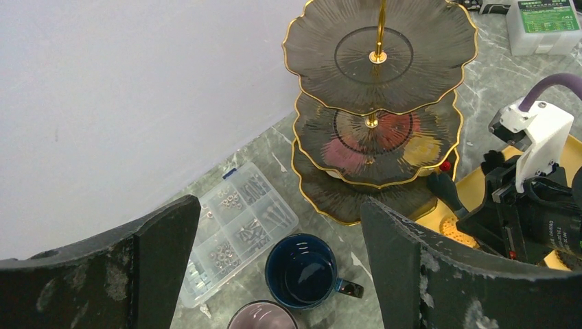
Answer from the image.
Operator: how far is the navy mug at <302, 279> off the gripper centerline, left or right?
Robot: For the navy mug at <302, 279>: 0.023 metres right.
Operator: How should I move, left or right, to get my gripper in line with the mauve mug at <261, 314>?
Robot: Left, I think.
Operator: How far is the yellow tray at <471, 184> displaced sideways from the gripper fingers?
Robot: Best guess: 0.275 metres right.
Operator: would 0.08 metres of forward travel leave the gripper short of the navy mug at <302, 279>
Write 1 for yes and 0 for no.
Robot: 0
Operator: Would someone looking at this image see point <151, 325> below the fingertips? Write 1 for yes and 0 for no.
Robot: 1.
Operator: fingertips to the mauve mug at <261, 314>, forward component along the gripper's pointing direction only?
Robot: 0.015 metres in the pointing direction.
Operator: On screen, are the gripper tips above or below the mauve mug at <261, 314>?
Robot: In the image, the gripper tips are above the mauve mug at <261, 314>.
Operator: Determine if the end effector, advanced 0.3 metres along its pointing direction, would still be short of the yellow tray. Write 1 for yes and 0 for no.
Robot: 0
